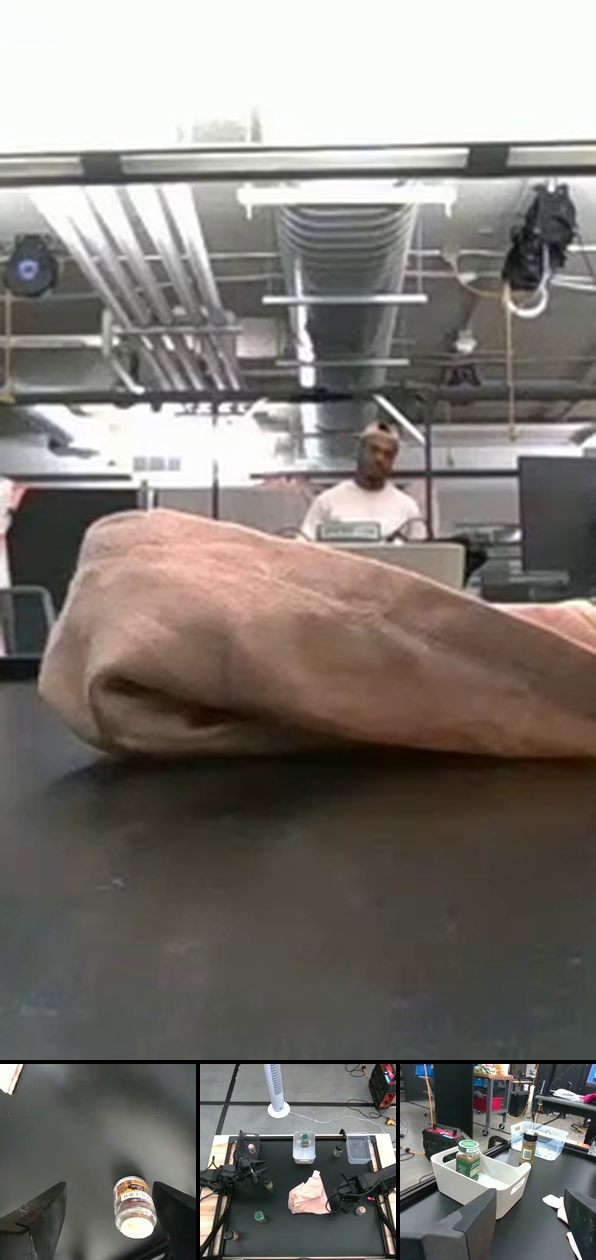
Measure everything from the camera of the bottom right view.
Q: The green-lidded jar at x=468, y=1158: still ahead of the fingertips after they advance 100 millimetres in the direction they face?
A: Yes.
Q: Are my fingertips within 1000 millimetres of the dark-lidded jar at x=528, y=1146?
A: Yes.
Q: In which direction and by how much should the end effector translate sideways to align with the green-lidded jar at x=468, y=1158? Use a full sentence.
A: The arm's lateral step to align the jaws with the green-lidded jar at x=468, y=1158 is 113 millimetres left.
